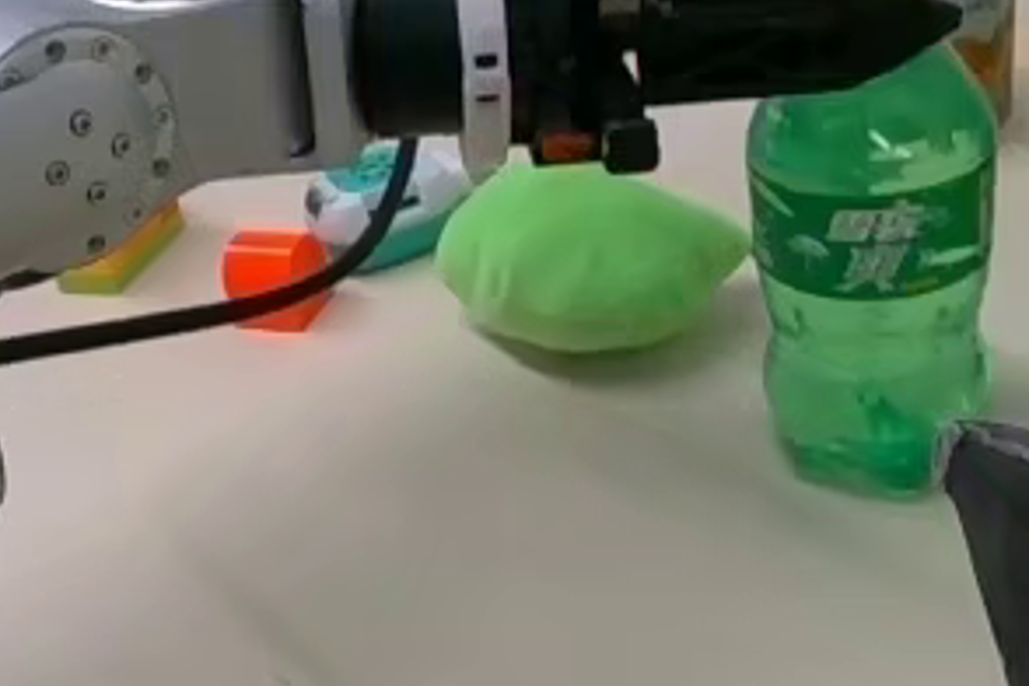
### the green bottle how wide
I'd estimate 5.6 centimeters.

